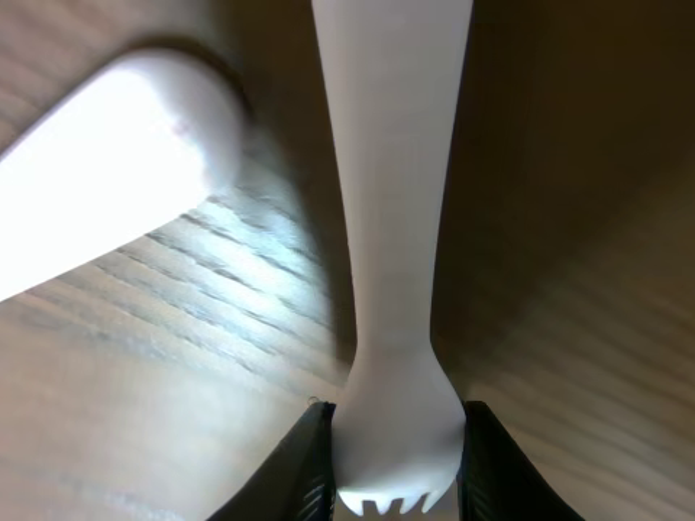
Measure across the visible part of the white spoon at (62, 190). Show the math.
Physical span: about 2.3 cm
Edges: (30, 130), (97, 255)
Apparent span = sqrt((97 - 30)^2 + (255 - 130)^2) = 142 px
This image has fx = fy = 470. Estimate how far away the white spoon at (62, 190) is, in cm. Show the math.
Depth = focal length * physical span / apparent span = 470 * 2.3 / 142 = 7.6 cm
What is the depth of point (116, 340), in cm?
10.0
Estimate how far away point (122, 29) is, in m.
0.065
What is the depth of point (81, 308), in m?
0.095
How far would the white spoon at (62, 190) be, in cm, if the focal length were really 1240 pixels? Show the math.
Depth = focal length * physical span / apparent span = 1240 * 2.3 / 142 = 20.1 cm
